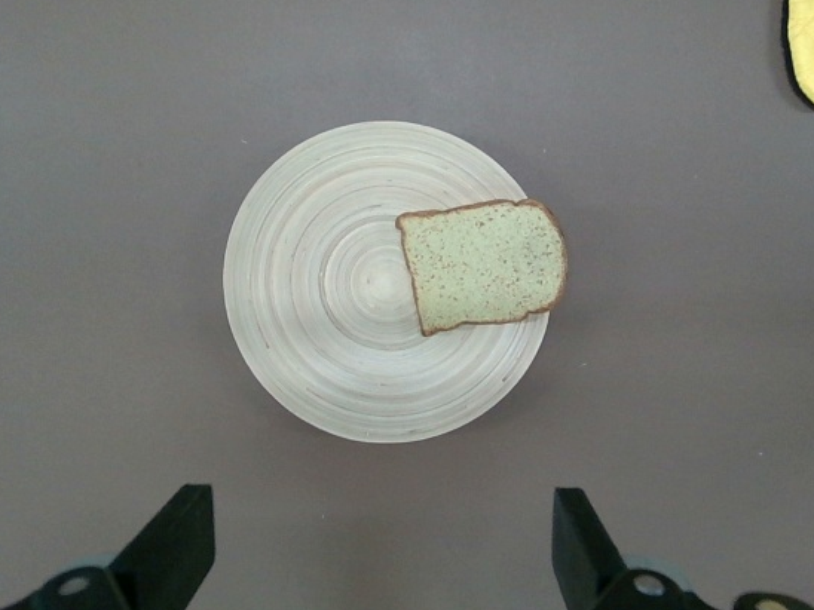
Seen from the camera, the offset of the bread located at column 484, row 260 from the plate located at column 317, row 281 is 6.1 in right, 0.7 in up and 1.6 in back.
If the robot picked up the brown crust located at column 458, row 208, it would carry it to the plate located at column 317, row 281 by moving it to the left in the frame.
